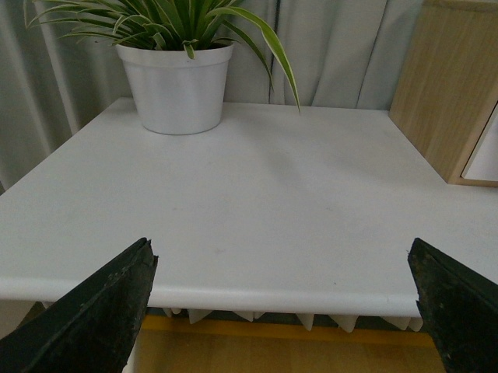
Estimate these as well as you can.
if the hand moves 22 centimetres straight ahead, does it still fall short of the green plant at (161, 25)
Yes or no?

yes

Relative to the gripper's current aim, how far over and up or down is the green plant at (161, 25)? Round it. Say it as you would aloud.

left by twelve centimetres, up by five centimetres

